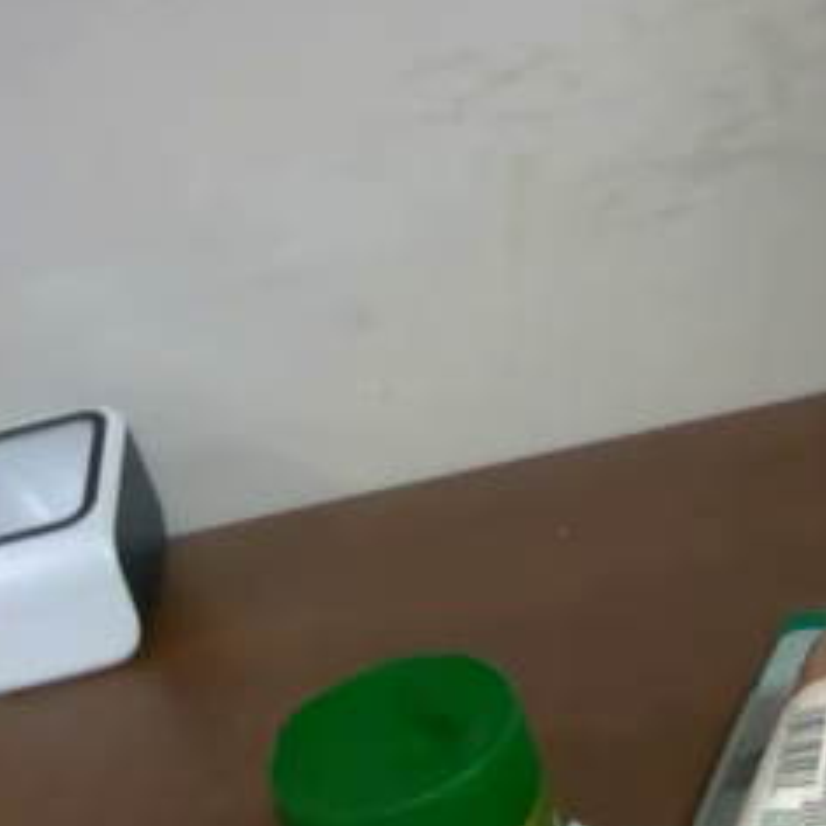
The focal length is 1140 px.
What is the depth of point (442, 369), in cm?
60.9
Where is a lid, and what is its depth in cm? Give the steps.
Position in the image: (407, 764)
Endpoints: (280, 819), (526, 727)
Size in the image = sqrt((526 - 280)^2 + (819 - 727)^2) = 263 px
Real size ≈ 6.1 cm
Distance = focal length * real size / size in the image = 1140 * 6.1 / 263 = 26.4 cm
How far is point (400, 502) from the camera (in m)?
0.620
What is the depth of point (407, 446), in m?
0.629
